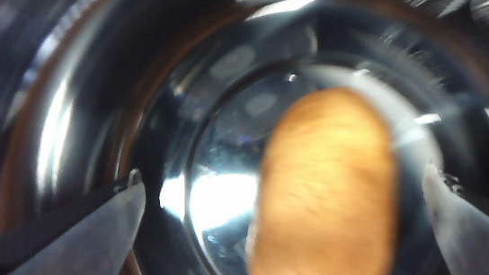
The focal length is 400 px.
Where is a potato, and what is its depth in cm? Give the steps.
Location: (325, 196)
Edges: (256, 204), (395, 204)
Size in pixels = 395 - 256 = 139 px
Real size: about 5.2 cm
Depth = focal length * real size / size in pixels = 400 * 5.2 / 139 = 15.0 cm
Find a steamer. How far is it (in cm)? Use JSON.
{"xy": [102, 69], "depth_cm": 16.0}
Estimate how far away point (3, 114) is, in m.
0.13
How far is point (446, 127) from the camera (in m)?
0.21
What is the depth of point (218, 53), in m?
0.20
